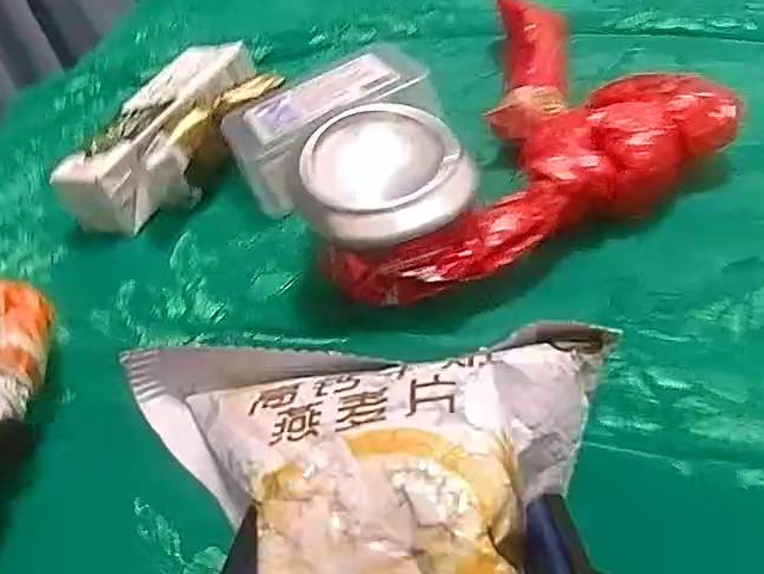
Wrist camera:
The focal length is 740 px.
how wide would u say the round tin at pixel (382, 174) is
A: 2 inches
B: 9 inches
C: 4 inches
A
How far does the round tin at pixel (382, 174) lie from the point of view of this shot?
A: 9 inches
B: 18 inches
A
